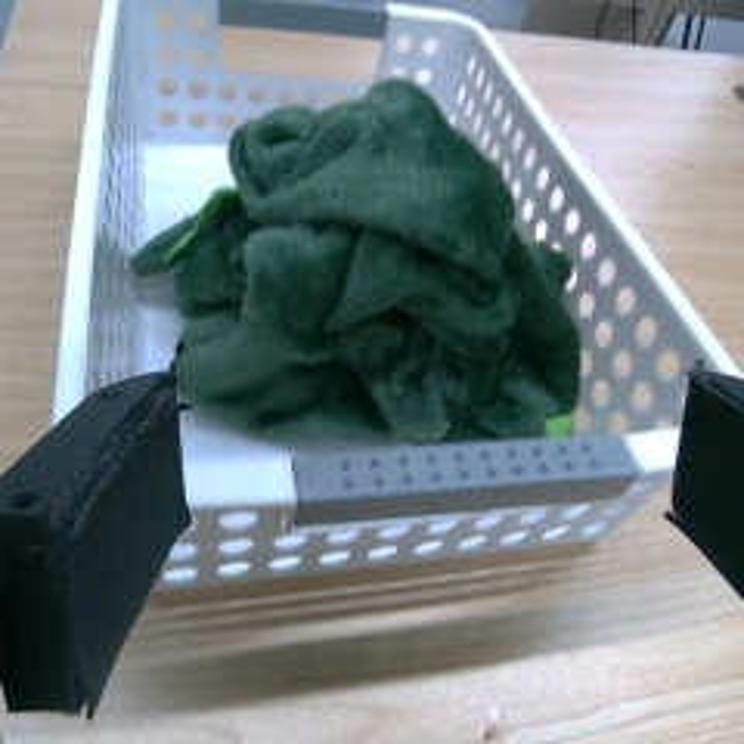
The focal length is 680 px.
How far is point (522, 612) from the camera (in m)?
0.209
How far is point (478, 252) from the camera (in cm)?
19.7
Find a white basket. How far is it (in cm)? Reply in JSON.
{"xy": [308, 509], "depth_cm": 13.9}
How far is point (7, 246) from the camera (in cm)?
27.3
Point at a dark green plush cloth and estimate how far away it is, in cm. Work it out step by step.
Pixel: (379, 327)
Edge pixels: (356, 103), (356, 435)
Size in the image = 435 - 103 = 332 px
True size ≈ 10.6 cm
Distance = focal length * true size / size in the image = 680 * 10.6 / 332 = 21.7 cm
